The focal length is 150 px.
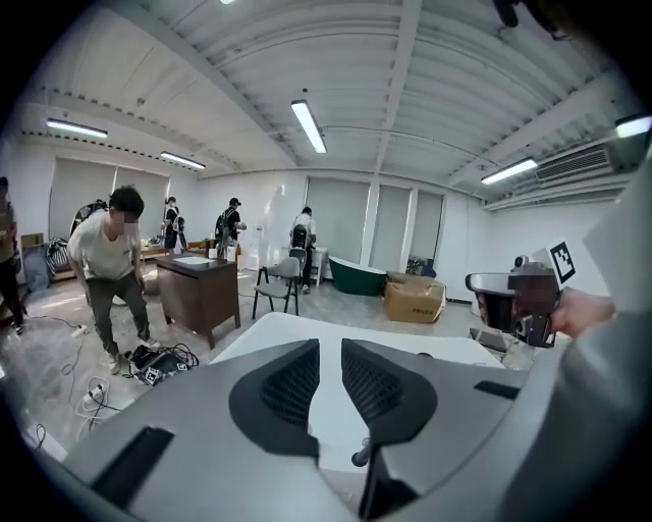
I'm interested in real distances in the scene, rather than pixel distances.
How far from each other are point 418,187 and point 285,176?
3.409m

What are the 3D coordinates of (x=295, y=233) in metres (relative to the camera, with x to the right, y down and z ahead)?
(-0.617, -0.578, 2.918)

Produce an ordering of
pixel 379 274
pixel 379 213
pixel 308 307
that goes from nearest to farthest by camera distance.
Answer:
pixel 308 307 < pixel 379 274 < pixel 379 213

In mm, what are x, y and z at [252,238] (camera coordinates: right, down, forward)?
(-2091, -714, 3989)

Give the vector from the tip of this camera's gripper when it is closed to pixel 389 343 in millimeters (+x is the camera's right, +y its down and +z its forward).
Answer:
(366, 427, 731)

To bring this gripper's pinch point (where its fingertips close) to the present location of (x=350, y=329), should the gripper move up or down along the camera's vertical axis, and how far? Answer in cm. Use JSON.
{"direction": "down", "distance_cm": 34.9}

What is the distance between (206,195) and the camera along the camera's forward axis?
4.260 m

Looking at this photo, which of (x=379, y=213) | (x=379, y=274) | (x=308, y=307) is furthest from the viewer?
(x=379, y=213)

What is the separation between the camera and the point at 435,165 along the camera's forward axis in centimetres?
255.5

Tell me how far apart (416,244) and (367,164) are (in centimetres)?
226.4

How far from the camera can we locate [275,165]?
3590mm

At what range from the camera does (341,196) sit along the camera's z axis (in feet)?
12.226

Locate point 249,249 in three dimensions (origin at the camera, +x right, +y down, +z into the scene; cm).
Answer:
(-223.0, -41.4, 408.8)

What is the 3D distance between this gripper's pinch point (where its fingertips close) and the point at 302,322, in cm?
89.9

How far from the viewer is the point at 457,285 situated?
129.22 inches

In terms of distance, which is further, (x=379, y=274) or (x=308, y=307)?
(x=379, y=274)

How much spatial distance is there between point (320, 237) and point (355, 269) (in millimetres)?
1420

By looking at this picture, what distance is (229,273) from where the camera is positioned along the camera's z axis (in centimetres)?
135.4

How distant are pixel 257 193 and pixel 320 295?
335.5 cm

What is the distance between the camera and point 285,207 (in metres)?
3.875

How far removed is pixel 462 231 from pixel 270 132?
4730 millimetres

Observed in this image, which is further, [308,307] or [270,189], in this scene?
[270,189]

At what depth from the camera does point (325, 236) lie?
12.917ft

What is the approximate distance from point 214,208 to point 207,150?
6.614 ft

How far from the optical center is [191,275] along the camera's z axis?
1.041 m

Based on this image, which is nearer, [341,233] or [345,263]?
[345,263]

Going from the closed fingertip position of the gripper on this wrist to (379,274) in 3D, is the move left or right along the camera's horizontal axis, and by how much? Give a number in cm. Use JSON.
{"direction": "right", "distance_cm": 107.3}
